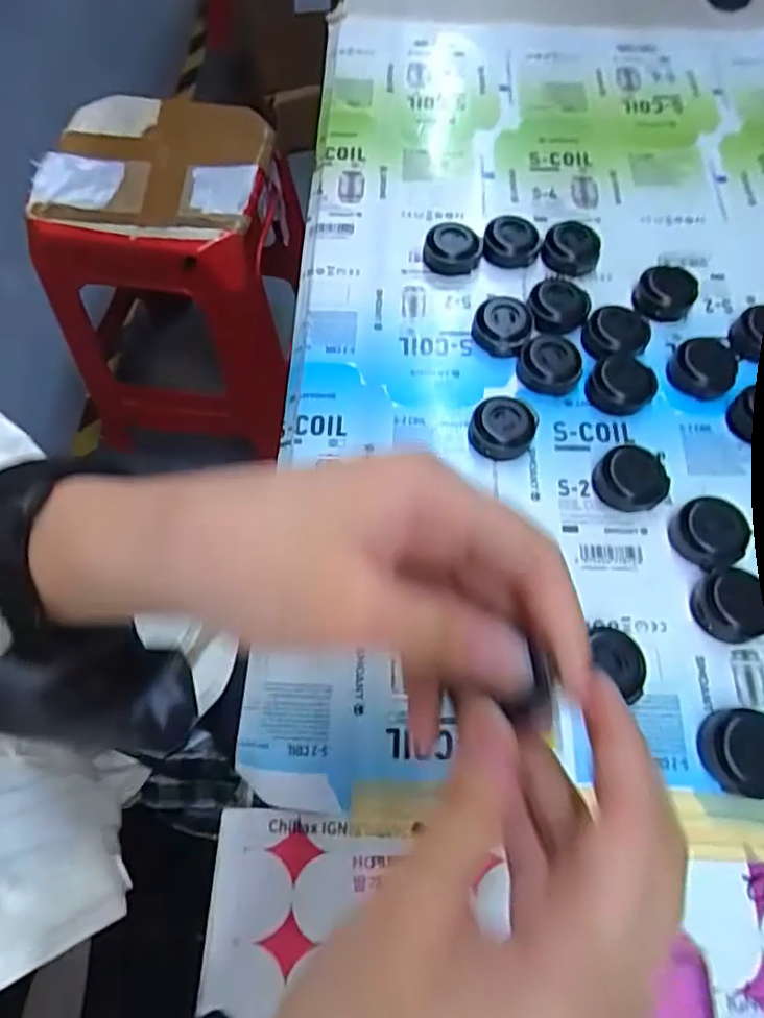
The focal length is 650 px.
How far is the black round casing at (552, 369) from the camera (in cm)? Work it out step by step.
Edges: (515, 366), (582, 366)
Physical size ≈ 3.2 cm
Size in the image = 582 − 515 = 67 px
Depth = focal length × physical size ÷ size in the image = 650 × 3.2 ÷ 67 = 31.0 cm
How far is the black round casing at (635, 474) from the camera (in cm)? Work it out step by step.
Edges: (591, 479), (670, 479)
Physical size ≈ 3.5 cm
Size in the image = 670 − 591 = 79 px
Depth = focal length × physical size ÷ size in the image = 650 × 3.5 ÷ 79 = 28.8 cm
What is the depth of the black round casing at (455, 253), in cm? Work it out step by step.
Edges: (422, 249), (480, 249)
Physical size ≈ 3.2 cm
Size in the image = 480 − 422 = 58 px
Depth = focal length × physical size ÷ size in the image = 650 × 3.2 ÷ 58 = 35.9 cm
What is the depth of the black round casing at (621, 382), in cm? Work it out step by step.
Edges: (585, 385), (657, 385)
Physical size ≈ 3.5 cm
Size in the image = 657 − 585 = 72 px
Depth = focal length × physical size ÷ size in the image = 650 × 3.5 ÷ 72 = 31.6 cm
